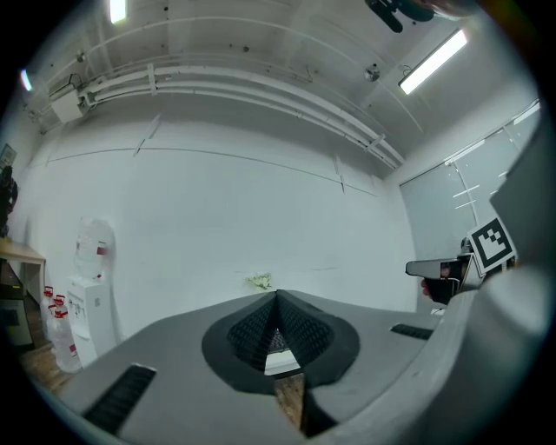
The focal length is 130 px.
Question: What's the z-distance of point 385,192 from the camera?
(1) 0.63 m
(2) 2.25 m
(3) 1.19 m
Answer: (2)

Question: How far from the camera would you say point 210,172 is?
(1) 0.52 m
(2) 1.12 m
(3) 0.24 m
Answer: (2)

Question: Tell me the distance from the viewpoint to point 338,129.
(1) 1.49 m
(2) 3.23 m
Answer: (1)

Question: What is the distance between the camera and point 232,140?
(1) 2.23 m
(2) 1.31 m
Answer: (2)

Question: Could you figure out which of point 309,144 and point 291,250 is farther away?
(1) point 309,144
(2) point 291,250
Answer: (1)

